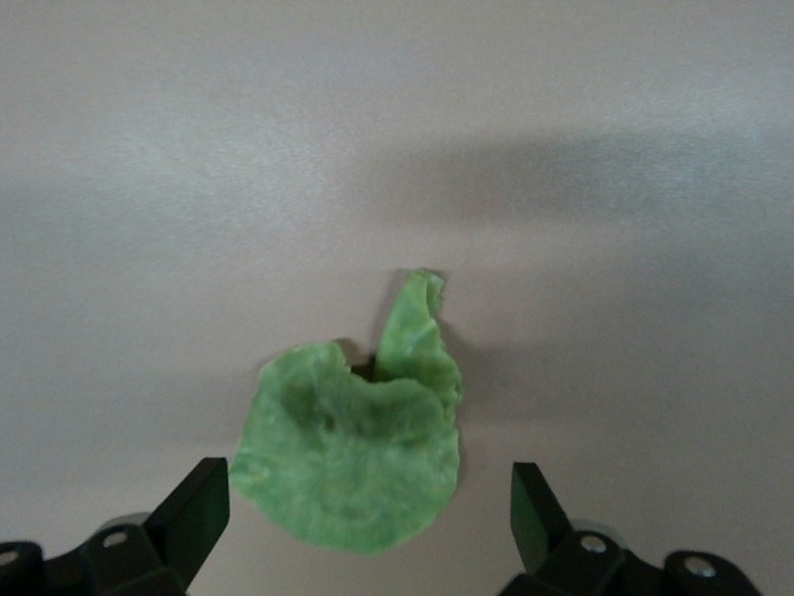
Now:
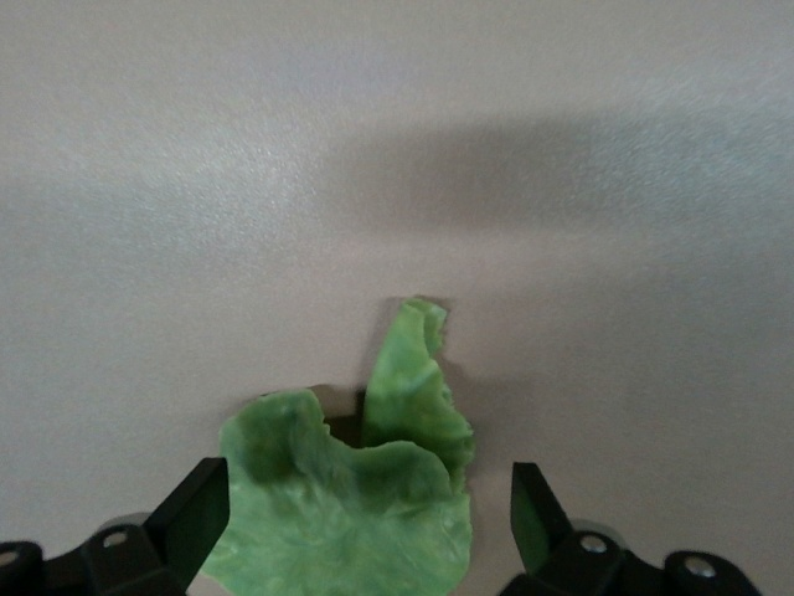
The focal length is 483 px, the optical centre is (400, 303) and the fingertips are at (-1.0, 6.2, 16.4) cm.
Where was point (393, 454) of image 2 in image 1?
[399, 391]
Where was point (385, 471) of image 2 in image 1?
[392, 404]
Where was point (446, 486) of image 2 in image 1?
[439, 420]
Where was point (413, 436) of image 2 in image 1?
[415, 378]
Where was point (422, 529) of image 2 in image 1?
[419, 455]
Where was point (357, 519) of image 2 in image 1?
[369, 444]
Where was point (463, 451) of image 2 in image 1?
[454, 394]
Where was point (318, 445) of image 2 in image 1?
[339, 384]
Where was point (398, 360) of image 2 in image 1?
[405, 317]
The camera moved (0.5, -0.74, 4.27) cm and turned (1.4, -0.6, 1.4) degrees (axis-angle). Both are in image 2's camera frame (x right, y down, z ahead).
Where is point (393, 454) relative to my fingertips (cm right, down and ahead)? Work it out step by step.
Match in image 1: (399, 391)
Lens distortion: small
Without the rotation = (399, 391) rotated by (-1.4, 0.6, -1.4) degrees = (406, 403)
Parallax in y = 403 - 454 = -51 px
Pixels from centre = 403 - 303 = 100 px
Depth = (focal length * move down - pixels from centre * move ahead) / parallax = (483 * (-0.74) - 100 * 4.27) / (-51) = (-357.42 - 427) / (-51) = -784.42 / (-51) = 15.4 cm
Right of the camera = (x - centre x) * depth / focal length = (393 - 400) * 15.4 / 483 = -0.2 cm
Down from the camera = (y - centre y) * depth / focal length = (454 - 303) * 15.4 / 483 = 4.8 cm
From the fingertips = (right, down, depth) - fingertips = (-0.2, 4.8, 15.4) - (-1.0, 6.2, 16.4) = (0.8, -1.4, -1.0) cm
Would the fingertips close on that exact spot? maybe
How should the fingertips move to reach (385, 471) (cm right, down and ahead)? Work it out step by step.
Match in image 1: (392, 404)
Lens distortion: small
Without the rotation = (392, 404) rotated by (-1.4, 0.6, -1.4) degrees = (400, 416)
Parallax in y = 416 - 471 = -55 px
Pixels from centre = 416 - 303 = 113 px
Depth = (focal length * move down - pixels from centre * move ahead) / parallax = (483 * (-0.74) - 113 * 4.27) / (-55) = (-357.42 - 482.51) / (-55) = -839.93 / (-55) = 15.3 cm
Right of the camera = (x - centre x) * depth / focal length = (385 - 400) * 15.3 / 483 = -0.5 cm
Down from the camera = (y - centre y) * depth / focal length = (471 - 303) * 15.3 / 483 = 5.3 cm
From the fingertips = (right, down, depth) - fingertips = (-0.5, 5.3, 15.3) - (-1.0, 6.2, 16.4) = (0.5, -0.9, -1.1) cm
Would the fingertips close on that exact spot? yes
